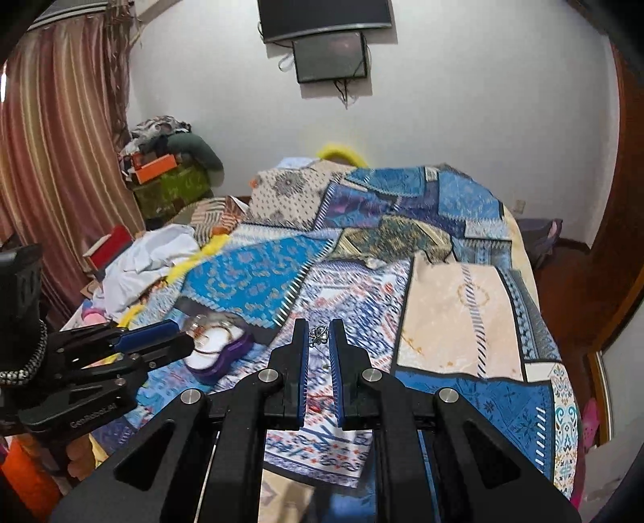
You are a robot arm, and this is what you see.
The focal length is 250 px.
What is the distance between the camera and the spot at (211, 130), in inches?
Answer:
59.1 inches.
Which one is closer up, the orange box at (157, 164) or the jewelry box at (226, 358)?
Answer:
The jewelry box.
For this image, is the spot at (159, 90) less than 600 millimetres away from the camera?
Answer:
No.
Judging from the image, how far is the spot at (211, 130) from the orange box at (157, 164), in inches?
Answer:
19.2 inches.
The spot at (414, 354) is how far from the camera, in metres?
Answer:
0.237 metres.
